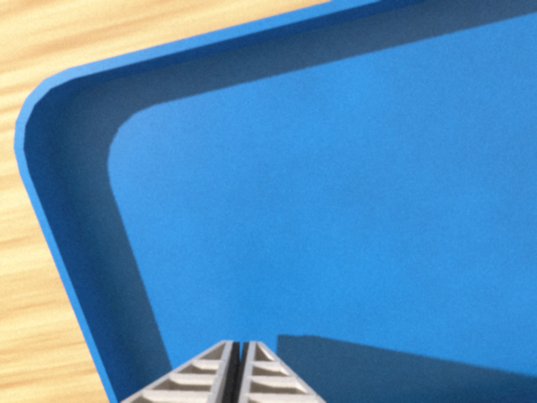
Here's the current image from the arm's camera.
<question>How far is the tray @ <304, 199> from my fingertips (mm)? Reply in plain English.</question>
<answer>Around 53 mm, I'd say.</answer>
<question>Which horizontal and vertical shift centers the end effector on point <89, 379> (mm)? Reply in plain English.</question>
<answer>Shift it 57 mm left and 21 mm down.</answer>
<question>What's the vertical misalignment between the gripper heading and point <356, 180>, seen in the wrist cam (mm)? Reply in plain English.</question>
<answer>That's 53 mm up, gripper frame.</answer>
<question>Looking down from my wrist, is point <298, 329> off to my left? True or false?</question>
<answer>false</answer>
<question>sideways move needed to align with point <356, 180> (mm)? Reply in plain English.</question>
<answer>34 mm right or so.</answer>
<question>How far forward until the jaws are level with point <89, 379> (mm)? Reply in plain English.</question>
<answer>Around 16 mm to go.</answer>
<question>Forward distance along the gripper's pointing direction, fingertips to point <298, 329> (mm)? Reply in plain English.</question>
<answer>About 14 mm, forward only.</answer>
